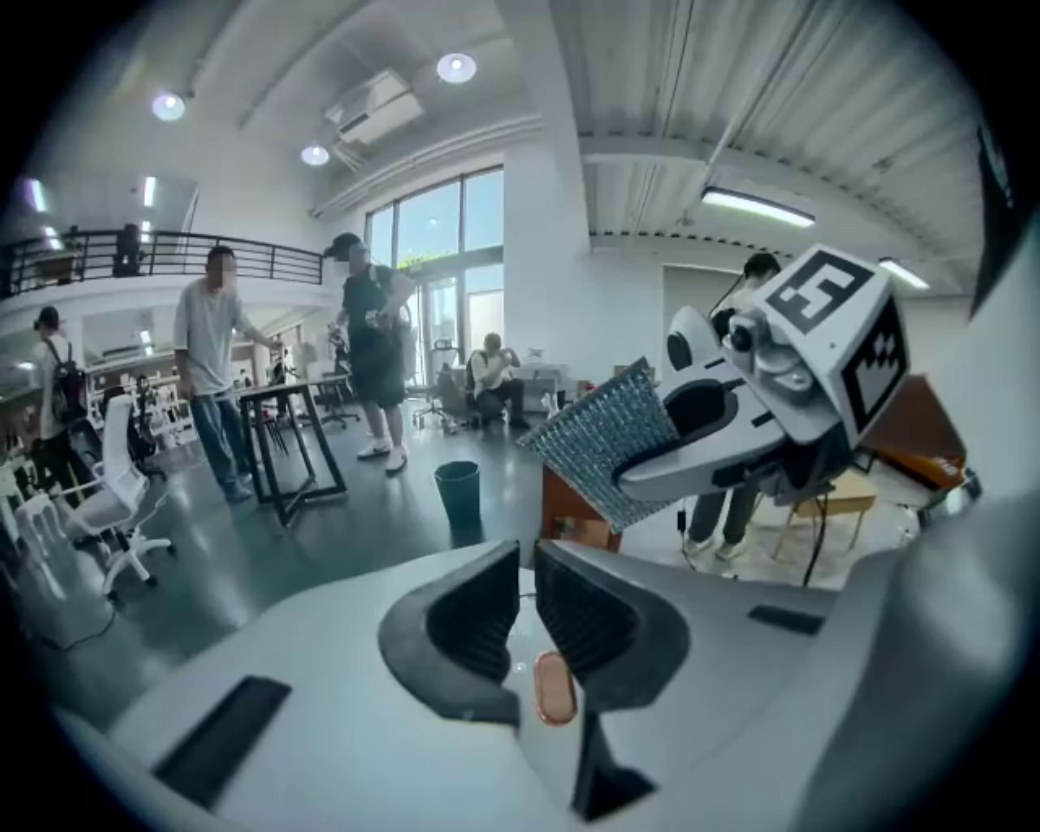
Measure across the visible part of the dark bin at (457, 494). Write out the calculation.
True span ≈ 35.0 cm
Edge pixels: (456, 462), (456, 525)
Span in pixels = 525 − 462 = 63 px
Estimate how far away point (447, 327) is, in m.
4.576
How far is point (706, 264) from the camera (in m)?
3.141
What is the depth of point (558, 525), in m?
1.183
